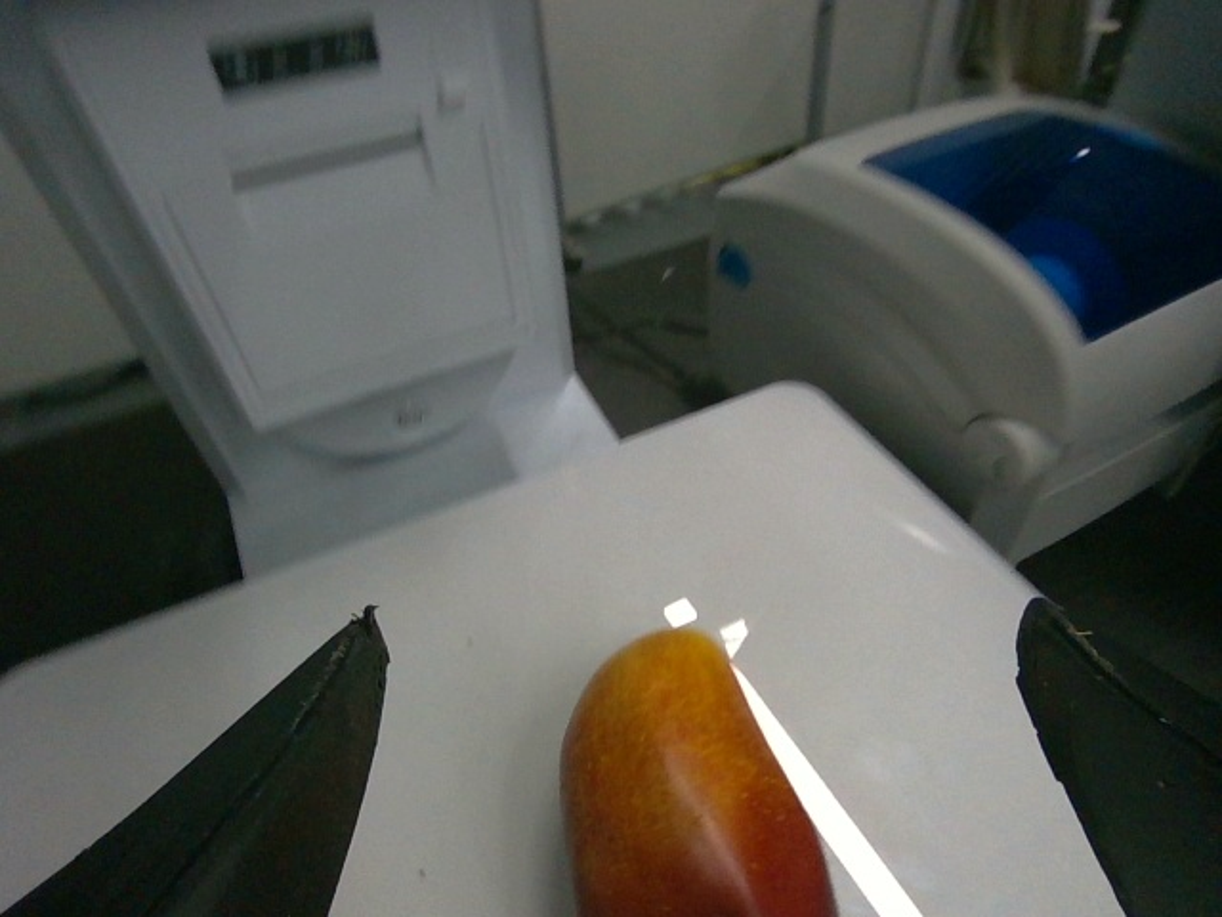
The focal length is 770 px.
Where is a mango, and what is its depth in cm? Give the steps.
Pixel: (684, 816)
Endpoints: (562, 772), (781, 772)
Size in the image = 781 − 562 = 219 px
Actual size ≈ 5.3 cm
Distance from the camera = focal length × actual size / size in the image = 770 × 5.3 / 219 = 18.6 cm
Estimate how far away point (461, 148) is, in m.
0.28
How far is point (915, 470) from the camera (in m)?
0.33
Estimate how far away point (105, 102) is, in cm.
22.4
